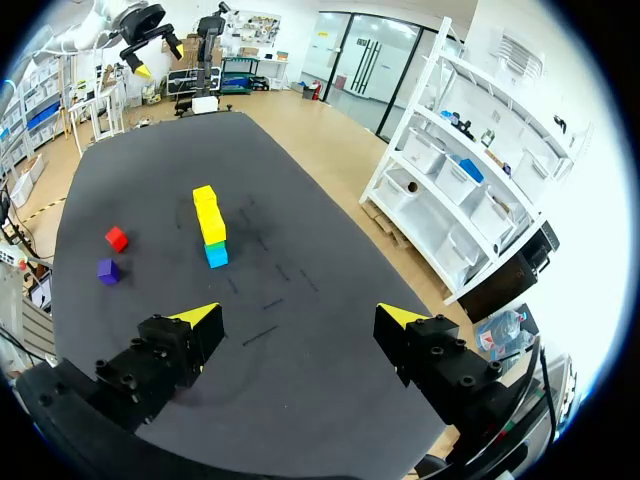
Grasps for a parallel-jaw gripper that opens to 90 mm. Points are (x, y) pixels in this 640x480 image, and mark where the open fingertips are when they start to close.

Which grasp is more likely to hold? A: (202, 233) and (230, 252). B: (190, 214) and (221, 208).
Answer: B

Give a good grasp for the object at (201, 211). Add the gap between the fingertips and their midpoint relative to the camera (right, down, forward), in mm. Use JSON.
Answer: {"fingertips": [[192, 226], [224, 218]], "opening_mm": 53, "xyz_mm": [-149, -17, 301]}

